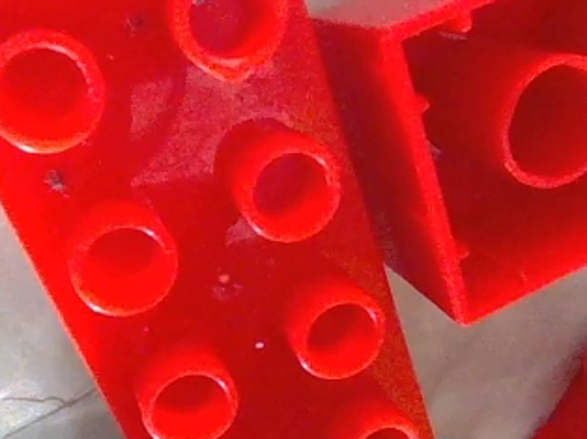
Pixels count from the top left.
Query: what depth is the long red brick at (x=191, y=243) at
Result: 6.6 centimeters
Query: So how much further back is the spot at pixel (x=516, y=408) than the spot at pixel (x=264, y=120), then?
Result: 5.1 centimeters
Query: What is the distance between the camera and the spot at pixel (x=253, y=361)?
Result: 7.2 centimeters
